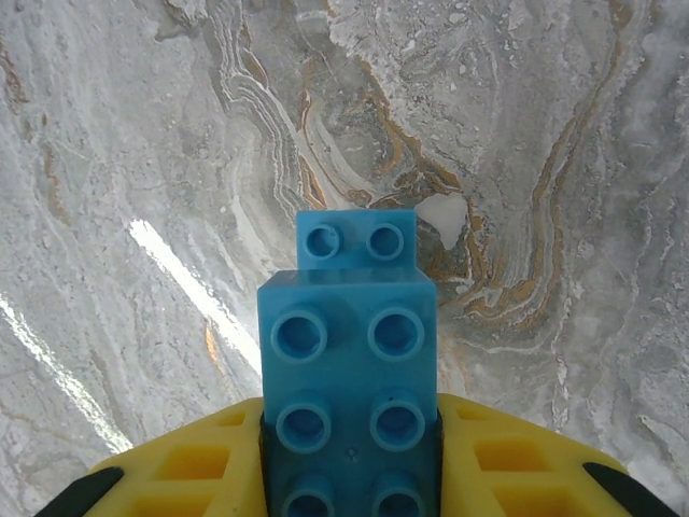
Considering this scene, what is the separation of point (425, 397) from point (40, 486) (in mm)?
228

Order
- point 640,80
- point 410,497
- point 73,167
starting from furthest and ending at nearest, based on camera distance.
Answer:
point 73,167, point 640,80, point 410,497

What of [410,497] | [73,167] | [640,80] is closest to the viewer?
[410,497]

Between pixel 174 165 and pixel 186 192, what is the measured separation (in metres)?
0.012

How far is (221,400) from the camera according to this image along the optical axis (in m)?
0.186

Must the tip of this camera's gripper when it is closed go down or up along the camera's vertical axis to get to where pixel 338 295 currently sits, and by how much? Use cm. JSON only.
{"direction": "up", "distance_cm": 2.9}

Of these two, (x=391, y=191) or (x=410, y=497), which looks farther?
(x=391, y=191)

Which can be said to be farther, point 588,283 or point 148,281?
point 148,281

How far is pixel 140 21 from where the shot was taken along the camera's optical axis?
0.168 m

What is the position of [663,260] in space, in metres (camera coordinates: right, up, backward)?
(0.117, 0.000, -0.153)

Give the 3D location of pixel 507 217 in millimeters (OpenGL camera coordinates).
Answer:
(61, 16, -159)

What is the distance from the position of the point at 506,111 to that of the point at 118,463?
0.156 meters

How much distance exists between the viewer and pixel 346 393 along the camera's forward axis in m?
0.077

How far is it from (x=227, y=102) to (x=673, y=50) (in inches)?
6.40

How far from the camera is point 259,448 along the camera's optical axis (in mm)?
77

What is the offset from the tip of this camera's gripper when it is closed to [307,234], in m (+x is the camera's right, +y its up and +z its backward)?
(-0.010, 0.041, -0.008)

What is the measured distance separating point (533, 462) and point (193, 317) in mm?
150

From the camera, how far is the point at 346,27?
15.8cm

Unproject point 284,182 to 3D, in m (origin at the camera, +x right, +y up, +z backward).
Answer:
(-0.025, 0.031, -0.169)

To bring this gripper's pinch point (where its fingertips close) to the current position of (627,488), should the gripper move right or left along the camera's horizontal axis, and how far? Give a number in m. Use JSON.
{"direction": "right", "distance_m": 0.037}

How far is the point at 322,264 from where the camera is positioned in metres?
0.103

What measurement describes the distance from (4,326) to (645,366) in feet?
0.916

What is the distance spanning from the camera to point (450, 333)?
16.8 cm

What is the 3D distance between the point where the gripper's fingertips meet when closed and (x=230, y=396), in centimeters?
10.9

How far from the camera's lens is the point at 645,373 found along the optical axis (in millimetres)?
160

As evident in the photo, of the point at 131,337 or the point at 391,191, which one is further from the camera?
the point at 131,337

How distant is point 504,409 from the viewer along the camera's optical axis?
0.169 m
